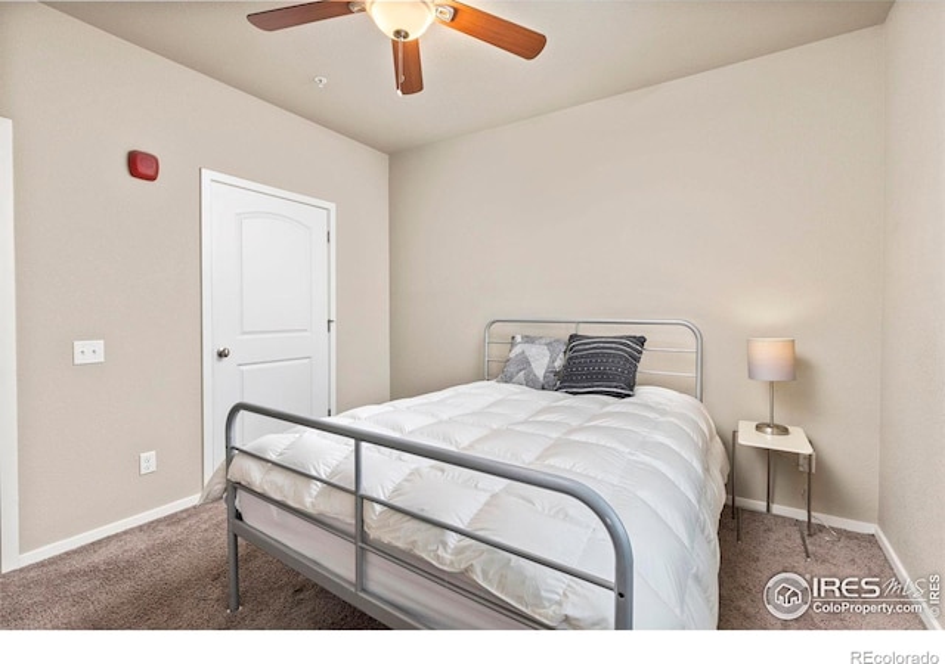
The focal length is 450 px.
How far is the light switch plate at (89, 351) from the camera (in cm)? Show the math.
Opposite edges: (72, 352), (105, 352)
Actual size ≈ 16.1 cm
Apparent size = 105 − 72 = 33 px
Depth = focal length × actual size ÷ apparent size = 450 × 16.1 ÷ 33 = 219.5 cm
